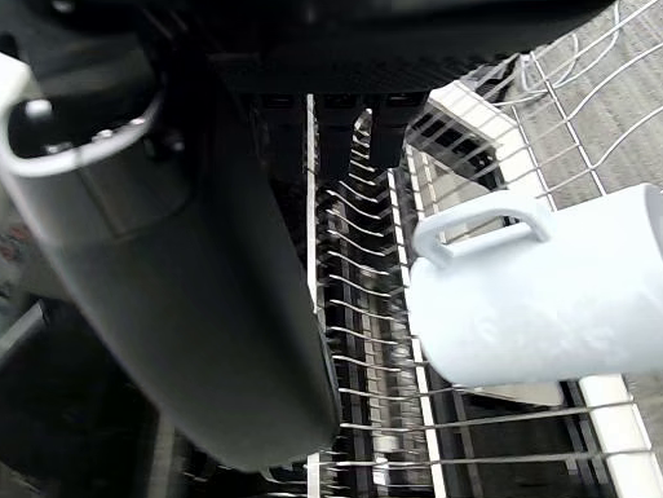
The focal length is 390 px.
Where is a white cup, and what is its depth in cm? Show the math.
Location: (555, 299)
Opposite edges: (558, 210), (570, 379)
Size in pixels = sqrt((570 - 558)^2 + (379 - 210)^2) = 169 px
True size: about 7.5 cm
Depth = focal length * true size / size in pixels = 390 * 7.5 / 169 = 17.3 cm
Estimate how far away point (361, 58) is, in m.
0.063
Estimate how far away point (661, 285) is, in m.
0.146
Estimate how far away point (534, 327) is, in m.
0.172
